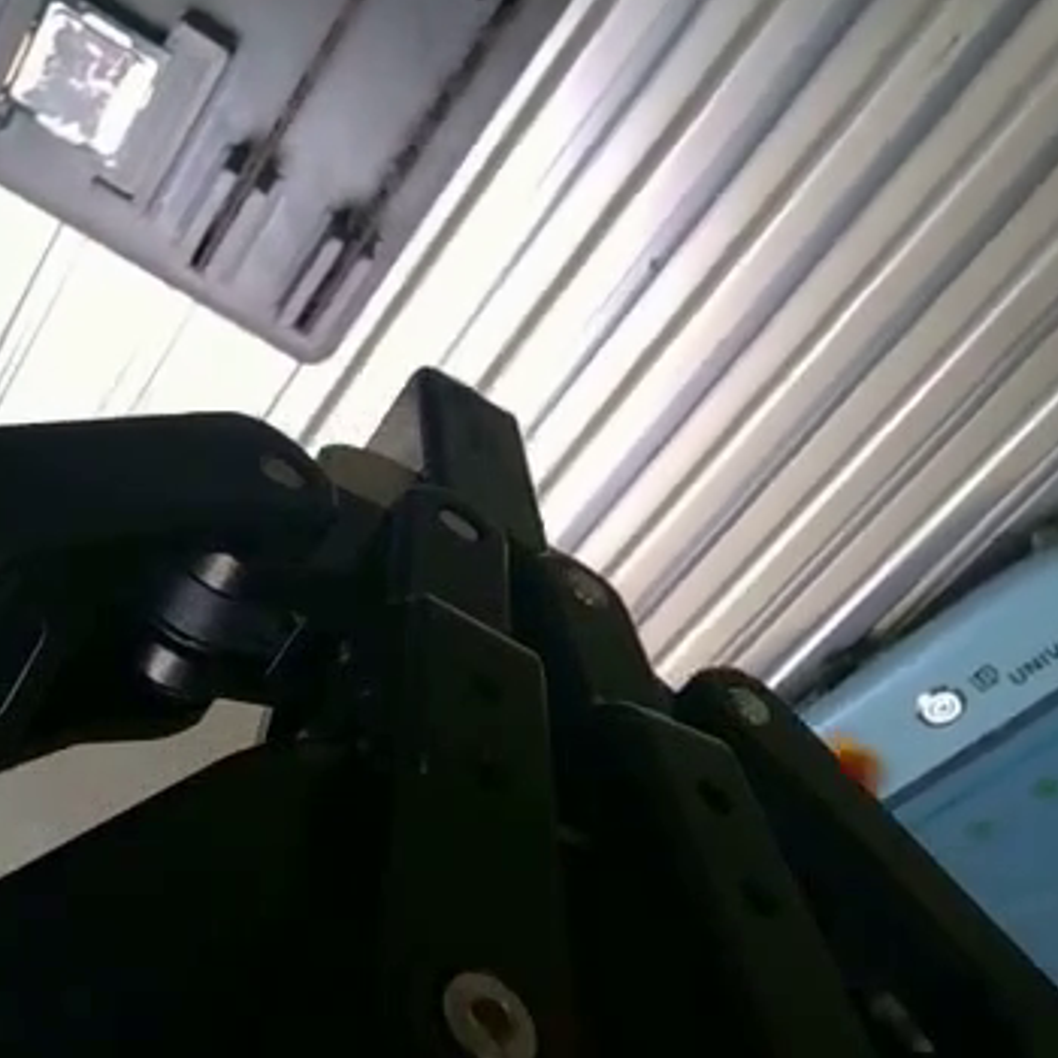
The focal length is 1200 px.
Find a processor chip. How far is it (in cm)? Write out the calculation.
Location: (86, 74)
Opposite edges: (27, 43), (141, 111)
Span in pixels = √((141 - 27)² + (111 - 43)²) = 133 px
Physical span ≈ 3.6 cm
Depth = focal length · physical span / span in pixels = 1200 · 3.6 / 133 = 32.5 cm
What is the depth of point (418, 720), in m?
0.084
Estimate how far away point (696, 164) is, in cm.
36.1
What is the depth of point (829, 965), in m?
0.078
